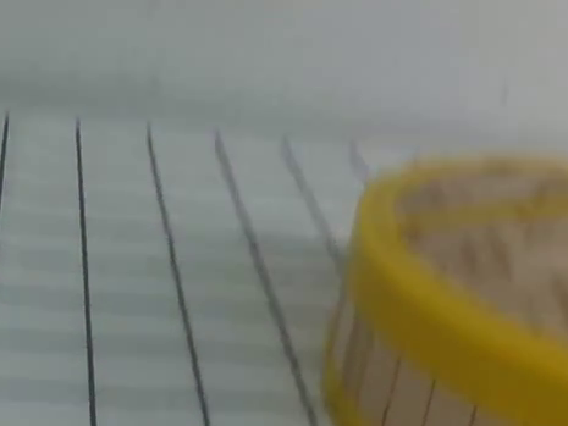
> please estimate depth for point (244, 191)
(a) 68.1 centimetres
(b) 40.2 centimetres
a
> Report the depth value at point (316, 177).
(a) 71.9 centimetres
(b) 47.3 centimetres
a
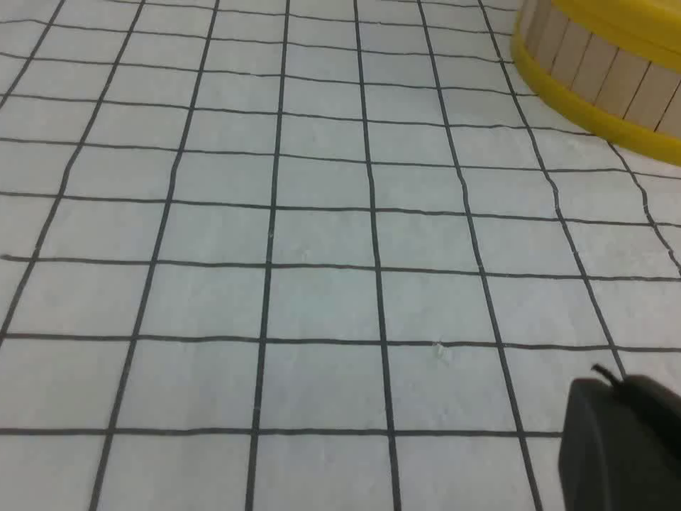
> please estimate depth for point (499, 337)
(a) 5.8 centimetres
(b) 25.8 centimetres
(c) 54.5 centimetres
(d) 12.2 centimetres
b
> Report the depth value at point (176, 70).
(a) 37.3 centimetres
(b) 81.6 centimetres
a
